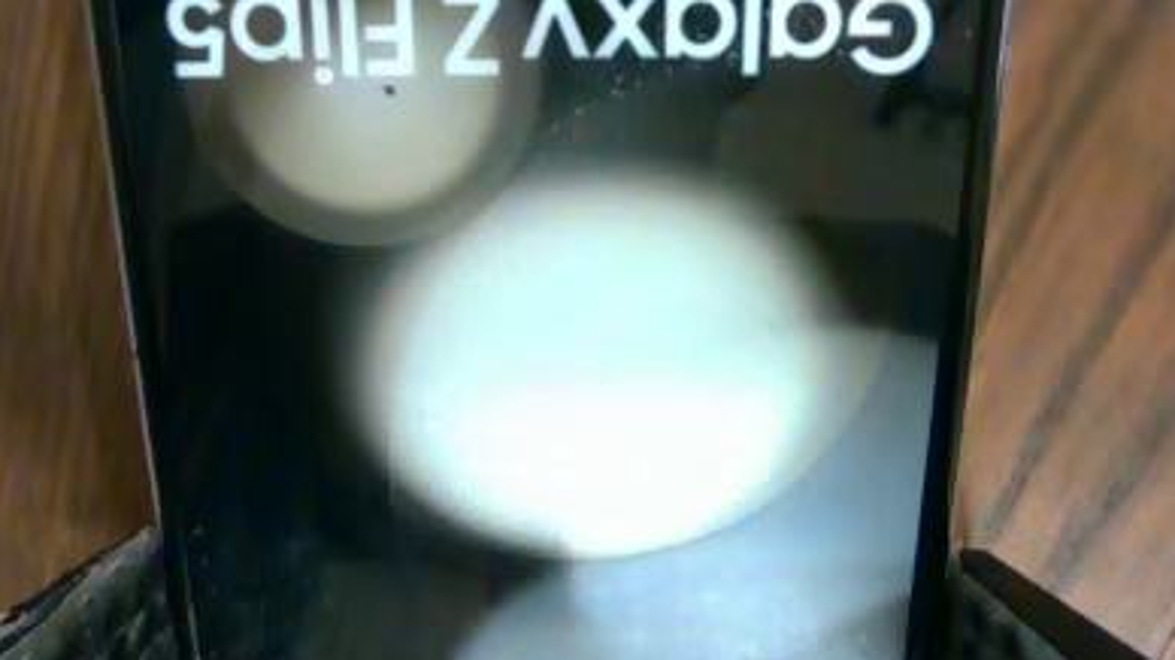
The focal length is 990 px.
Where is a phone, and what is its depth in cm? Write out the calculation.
Location: (552, 83)
Edges: (131, 313), (973, 313)
Apparent size = 973 - 131 = 842 px
True size ≈ 6.9 cm
Distance from the camera = focal length × true size / apparent size = 990 × 6.9 / 842 = 8.1 cm
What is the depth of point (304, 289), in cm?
7.9
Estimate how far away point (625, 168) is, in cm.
7.6
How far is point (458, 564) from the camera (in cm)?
8.6
